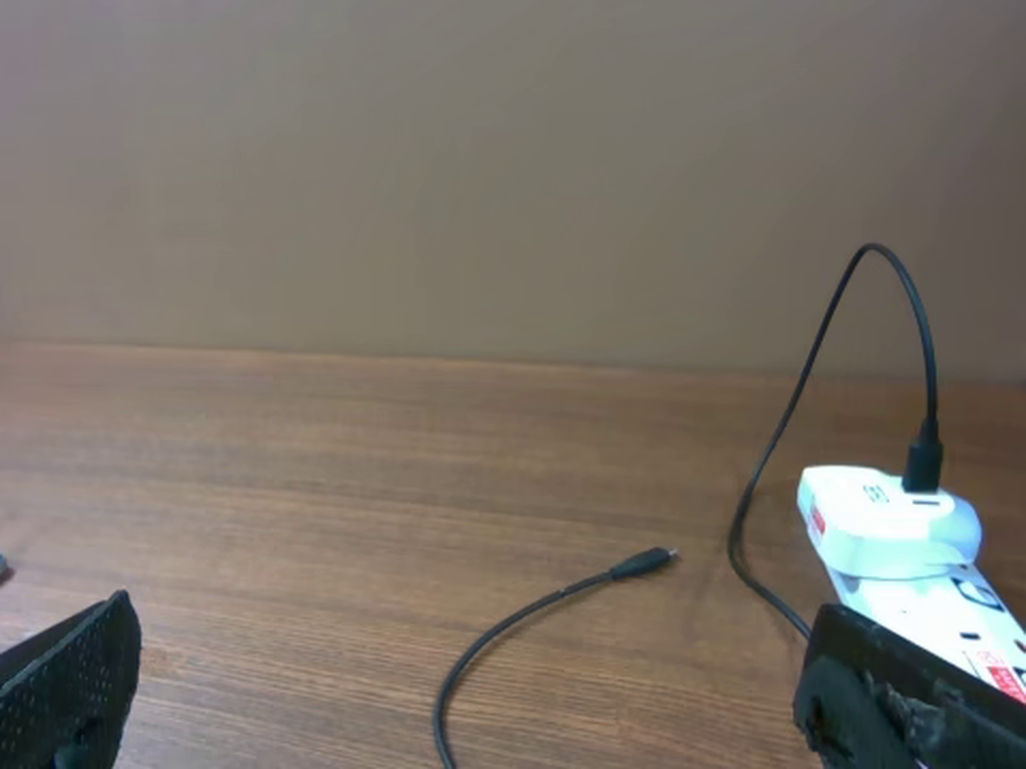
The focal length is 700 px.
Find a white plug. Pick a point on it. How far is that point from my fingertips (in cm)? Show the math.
Where the fingertips would meet: at (470, 637), depth ≈ 9.5 cm
White plug: at (890, 535), depth ≈ 31.5 cm
Forward = object depth - fingertip depth = 31.5 - 9.5 = 22.0 cm
Right of the fingertips ≈ 19.1 cm
Down from the fingertips ≈ 3.5 cm
Total distance = √(forward² + right² + down²) = √(22.0² + 19.1² + 3.5²) = 29.3 cm
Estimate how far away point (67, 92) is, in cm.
62.7
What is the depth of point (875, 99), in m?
0.497
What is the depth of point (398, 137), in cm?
58.1
